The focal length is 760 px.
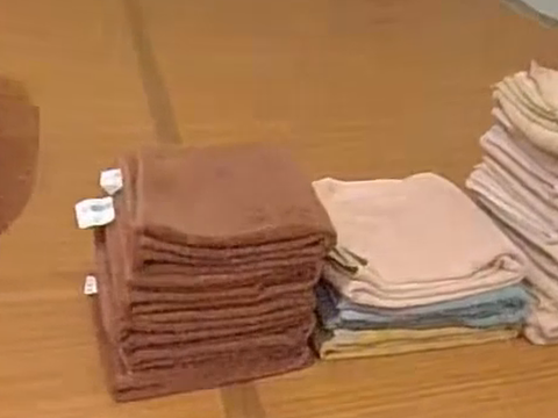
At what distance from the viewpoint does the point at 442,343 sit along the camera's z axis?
0.620m

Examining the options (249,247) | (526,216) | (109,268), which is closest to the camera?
(249,247)

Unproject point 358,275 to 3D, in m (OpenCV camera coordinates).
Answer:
(0.060, 0.050, 0.570)

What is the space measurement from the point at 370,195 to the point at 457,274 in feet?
0.406

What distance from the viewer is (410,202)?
0.679m

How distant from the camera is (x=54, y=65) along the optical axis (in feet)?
3.622

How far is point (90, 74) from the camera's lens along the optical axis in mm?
1123

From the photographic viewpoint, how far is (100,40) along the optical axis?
115.4cm

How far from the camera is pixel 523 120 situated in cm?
64.3

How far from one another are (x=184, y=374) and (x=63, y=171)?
0.473 metres

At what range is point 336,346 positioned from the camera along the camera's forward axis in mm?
599

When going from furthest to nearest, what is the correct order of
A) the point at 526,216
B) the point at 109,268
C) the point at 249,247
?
the point at 526,216 > the point at 109,268 > the point at 249,247

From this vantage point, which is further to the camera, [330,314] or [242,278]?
[330,314]

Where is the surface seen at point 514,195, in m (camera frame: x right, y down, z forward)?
(0.213, -0.012, 0.674)

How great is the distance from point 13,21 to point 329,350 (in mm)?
725

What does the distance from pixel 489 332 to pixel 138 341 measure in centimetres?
29.7

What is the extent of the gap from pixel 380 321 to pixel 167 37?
3.668ft

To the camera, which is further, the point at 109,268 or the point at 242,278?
the point at 109,268

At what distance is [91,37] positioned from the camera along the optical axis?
1145 millimetres

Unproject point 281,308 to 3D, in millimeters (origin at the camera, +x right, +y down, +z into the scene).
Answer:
(3, 71, 548)

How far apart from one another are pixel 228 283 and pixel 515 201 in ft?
0.954

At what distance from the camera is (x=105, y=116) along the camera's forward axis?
1067 millimetres
